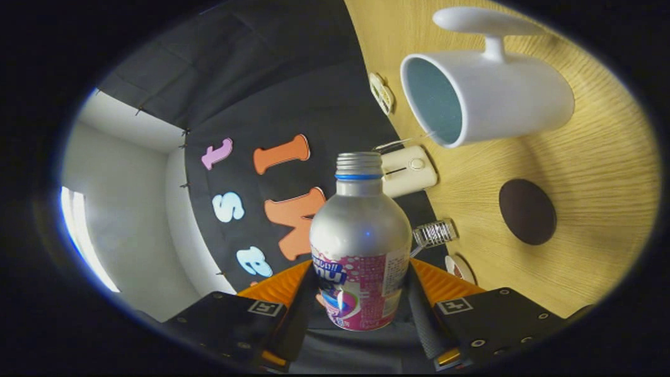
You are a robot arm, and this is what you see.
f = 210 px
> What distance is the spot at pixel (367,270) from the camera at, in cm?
10.0
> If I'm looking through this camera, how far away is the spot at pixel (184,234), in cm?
118.6
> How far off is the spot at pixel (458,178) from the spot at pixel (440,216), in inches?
9.8
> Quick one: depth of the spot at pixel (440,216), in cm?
51.6
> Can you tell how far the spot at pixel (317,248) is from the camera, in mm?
110
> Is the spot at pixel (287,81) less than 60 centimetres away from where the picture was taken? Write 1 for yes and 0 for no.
0
